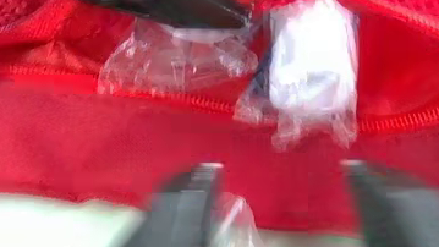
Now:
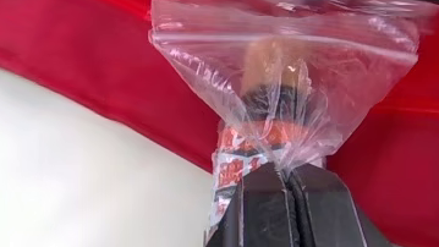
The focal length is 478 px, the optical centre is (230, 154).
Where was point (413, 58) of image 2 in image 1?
moved
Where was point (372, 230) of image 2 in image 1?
on the gripper
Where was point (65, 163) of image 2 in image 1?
out of view
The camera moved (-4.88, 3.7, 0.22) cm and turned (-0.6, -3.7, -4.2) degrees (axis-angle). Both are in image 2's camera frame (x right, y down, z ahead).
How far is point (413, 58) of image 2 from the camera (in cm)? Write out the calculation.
In image 1: it moved, so can't triangulate
Estimated depth ~ 10.7 cm
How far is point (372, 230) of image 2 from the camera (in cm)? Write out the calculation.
In image 1: it moves with the camera, so can't triangulate
Estimated depth ~ 6.9 cm
